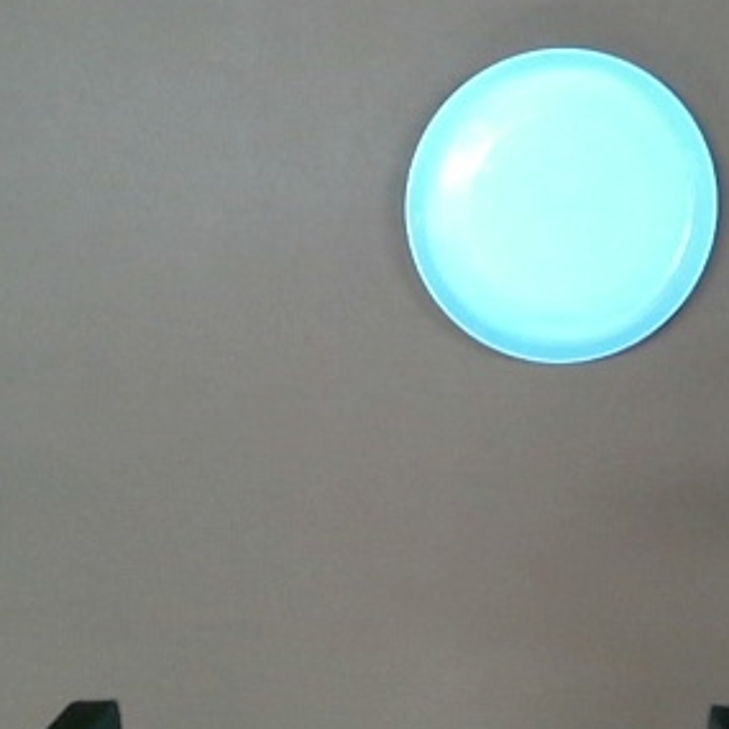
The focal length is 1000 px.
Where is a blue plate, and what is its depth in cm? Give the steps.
Pixel: (561, 190)
Edges: (561, 49), (561, 361)
Span in pixels = 361 − 49 = 312 px
Actual span ≈ 18.5 cm
Distance = focal length × actual span ÷ span in pixels = 1000 × 18.5 ÷ 312 = 59.3 cm
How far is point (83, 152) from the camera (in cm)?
63.2
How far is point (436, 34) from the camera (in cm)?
60.0
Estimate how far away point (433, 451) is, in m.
0.64
